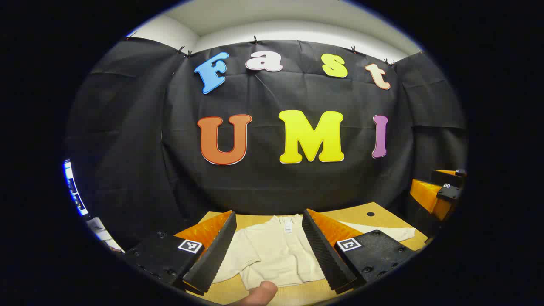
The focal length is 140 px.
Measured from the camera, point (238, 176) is 27.7 inches away.
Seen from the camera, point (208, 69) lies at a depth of 26.3 inches.
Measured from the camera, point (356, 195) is 26.8 inches away.
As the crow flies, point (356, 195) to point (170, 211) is 48.1 inches.
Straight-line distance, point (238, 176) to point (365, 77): 45.1 inches.
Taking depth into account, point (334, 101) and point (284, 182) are 23.0 inches apart.
